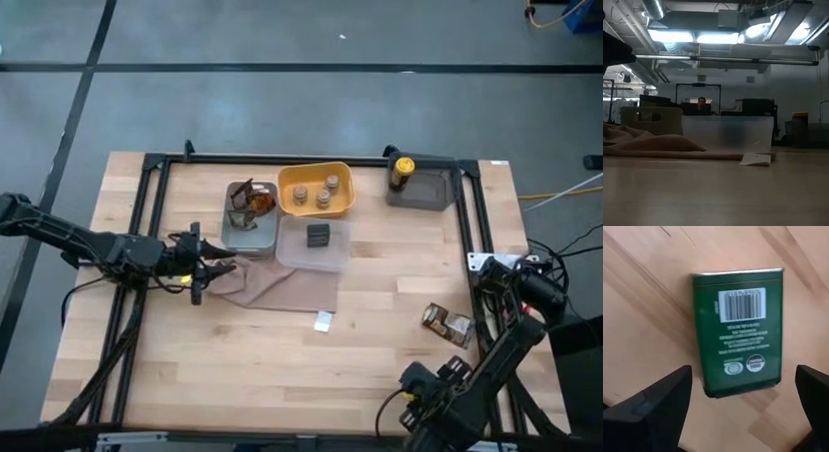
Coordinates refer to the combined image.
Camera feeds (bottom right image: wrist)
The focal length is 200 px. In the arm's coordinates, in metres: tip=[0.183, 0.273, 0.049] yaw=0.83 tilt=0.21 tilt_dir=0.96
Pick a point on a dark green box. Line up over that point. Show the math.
Dark green box: pixel (738, 329)
Spot straight below the gripper: (738, 355)
Error right in the picture ≈ -0.001 m
Error up in the picture ≈ 0.017 m
Picture right, in the arm's axes = (cos(yaw), sin(yaw)) = (cos(0.83), sin(0.83)) = (0.675, 0.738)
Picture up, in the arm's axes = (-sin(yaw), cos(yaw)) = (-0.738, 0.675)
Move = error right × picture right + error up × picture up = -0.001 × (0.675, 0.738) + 0.017 × (-0.738, 0.675) = (-0.013, 0.011) m
New position = tip + move = (0.183, 0.273) + (-0.013, 0.011) = (0.170, 0.284) m
Length of the move = √((-0.013)² + 0.011²) = 0.017 m
Already lined up (within 0.02 m)? 0.017 < 0.02, so yes
